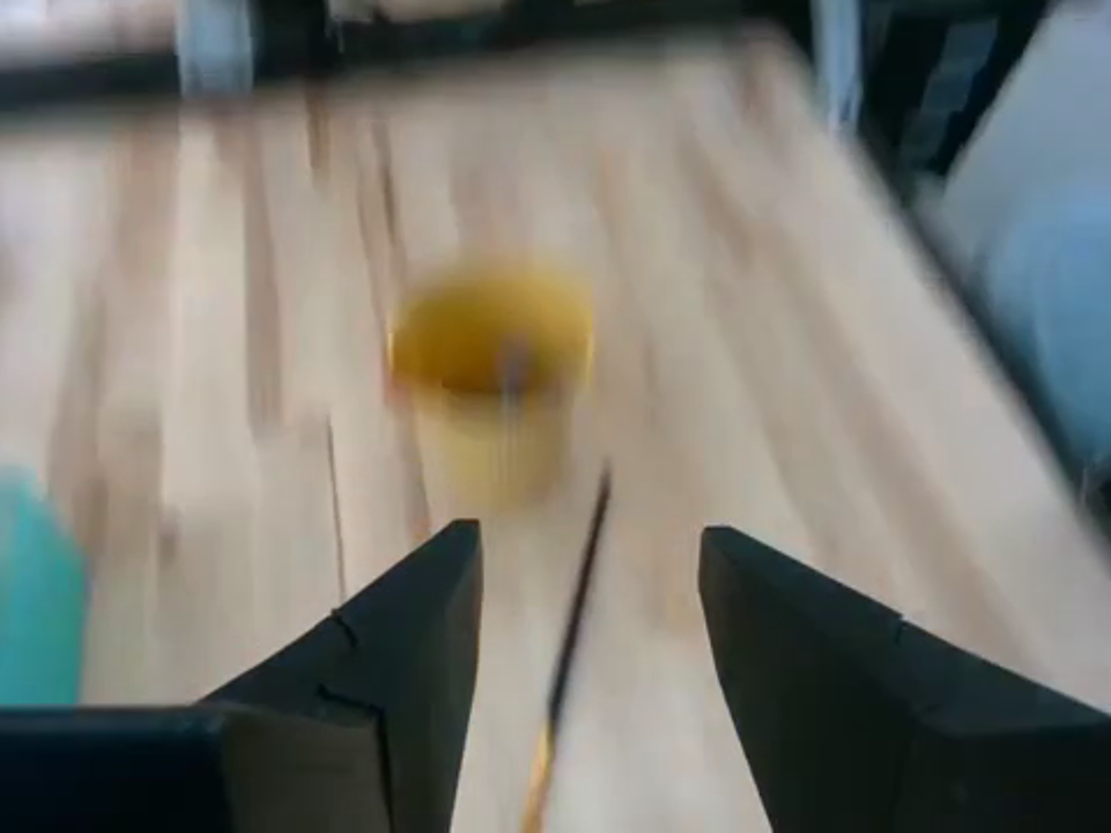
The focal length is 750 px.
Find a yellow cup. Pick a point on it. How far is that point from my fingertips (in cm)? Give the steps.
Where the fingertips would meet: pixel (594, 555), depth ~ 11.0 cm
Yellow cup: pixel (496, 332), depth ~ 33.4 cm
Forward = object depth - fingertip depth = 33.4 - 11.0 = 22.4 cm
Right of the fingertips ~ -2.3 cm
Down from the fingertips ~ -6.0 cm
Total distance = sqrt(forward**2 + right**2 + down**2) = sqrt(22.4**2 + (-2.3)**2 + (-6.0)**2) = 23.3 cm
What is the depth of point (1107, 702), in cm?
32.5
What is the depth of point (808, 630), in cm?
7.4
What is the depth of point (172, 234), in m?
0.471
